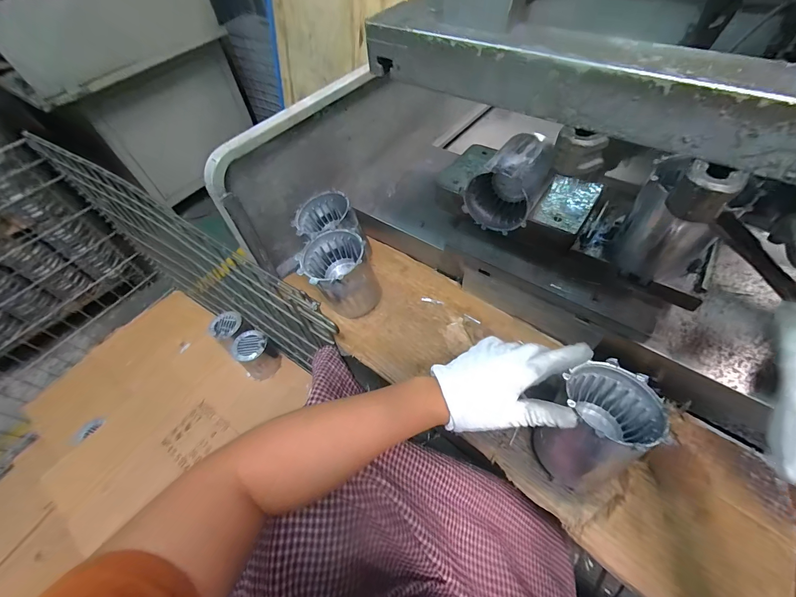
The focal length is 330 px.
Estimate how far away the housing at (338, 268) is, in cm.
52.4
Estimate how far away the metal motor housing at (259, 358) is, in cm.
89.7
